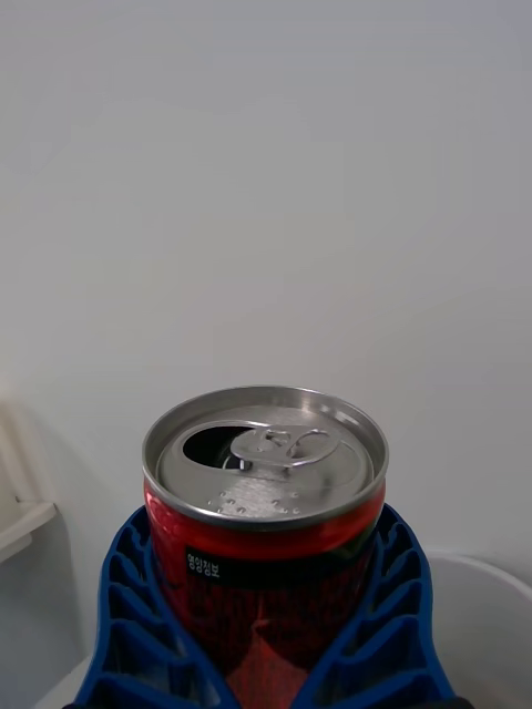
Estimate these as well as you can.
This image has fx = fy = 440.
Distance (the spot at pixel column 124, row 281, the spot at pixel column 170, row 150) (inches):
5.8
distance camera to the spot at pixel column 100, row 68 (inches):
15.6
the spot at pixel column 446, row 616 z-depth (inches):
12.8
